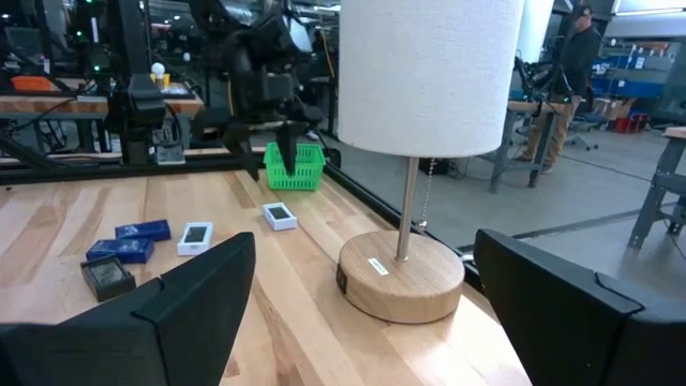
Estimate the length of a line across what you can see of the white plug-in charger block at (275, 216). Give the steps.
True size ≈ 4.1 cm
Opposite edges: (265, 218), (293, 214)
Size in pixels = √((293 − 265)² + (218 − 214)²) = 28 px
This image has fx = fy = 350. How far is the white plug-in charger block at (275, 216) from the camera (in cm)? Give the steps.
Depth = focal length × true size / size in pixels = 350 × 4.1 / 28 = 51.2 cm
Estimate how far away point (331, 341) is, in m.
0.317
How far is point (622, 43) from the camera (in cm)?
471.8
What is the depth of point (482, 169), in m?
3.804
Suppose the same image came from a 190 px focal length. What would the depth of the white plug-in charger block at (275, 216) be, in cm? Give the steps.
Depth = focal length × true size / size in pixels = 190 × 4.1 / 28 = 27.8 cm
